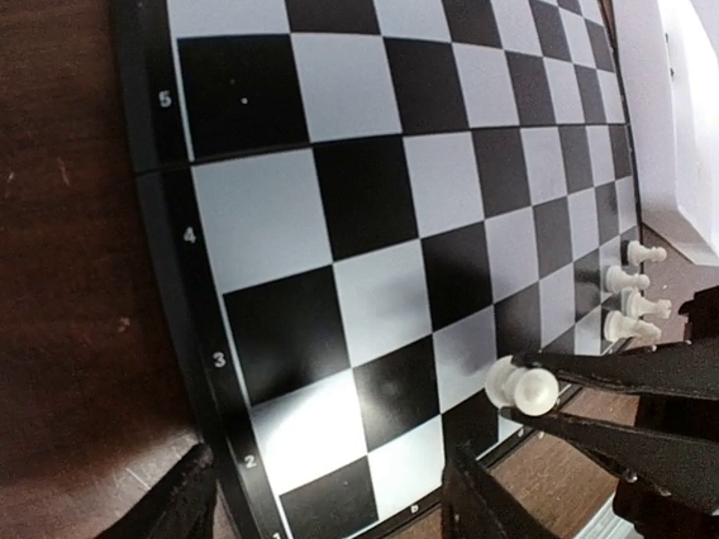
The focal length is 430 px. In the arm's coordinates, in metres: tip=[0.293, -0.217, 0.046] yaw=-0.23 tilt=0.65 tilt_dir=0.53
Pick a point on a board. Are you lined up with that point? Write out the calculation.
Board: pixel (380, 137)
Where the gripper would land if it went straight down: (292, 436)
Error right in the image ≈ 0.027 m
Error up in the image ≈ 0.085 m
Image right, in the arm's axes = (cos(yaw), sin(yaw)) = (cos(-0.23), sin(-0.23)) = (0.974, -0.228)
Image up, in the arm's axes = (-sin(yaw), cos(yaw)) = (0.228, 0.974)
Move = error right × image right + error up × image up = 0.027 × (0.974, -0.228) + 0.085 × (0.228, 0.974) = (0.046, 0.077) m
Goal = tip + move = (0.293, -0.217) + (0.046, 0.077) = (0.339, -0.140) m
Distance to move = √(0.046² + 0.077²) = 0.090 m
Lined up (within 0.02 m)? 0.090 ≥ 0.02, so no
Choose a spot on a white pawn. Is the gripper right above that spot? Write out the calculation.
White pawn: pixel (638, 253)
Where the gripper would land if it went straight down: (292, 436)
Error right in the image ≈ 0.221 m
Error up in the image ≈ 0.051 m
Image right, in the arm's axes = (cos(yaw), sin(yaw)) = (cos(-0.23), sin(-0.23)) = (0.974, -0.228)
Image up, in the arm's axes = (-sin(yaw), cos(yaw)) = (0.228, 0.974)
Move = error right × image right + error up × image up = 0.221 × (0.974, -0.228) + 0.051 × (0.228, 0.974) = (0.227, -0.001) m
Goal = tip + move = (0.293, -0.217) + (0.227, -0.001) = (0.520, -0.218) m
Distance to move = √(0.227² + (-0.001)²) = 0.227 m
Lined up (within 0.02 m)? 0.227 ≥ 0.02, so no
